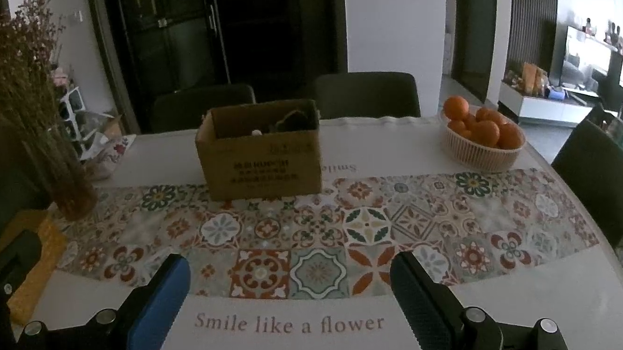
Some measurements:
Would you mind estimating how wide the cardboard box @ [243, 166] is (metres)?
0.230
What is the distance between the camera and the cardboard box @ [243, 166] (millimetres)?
553
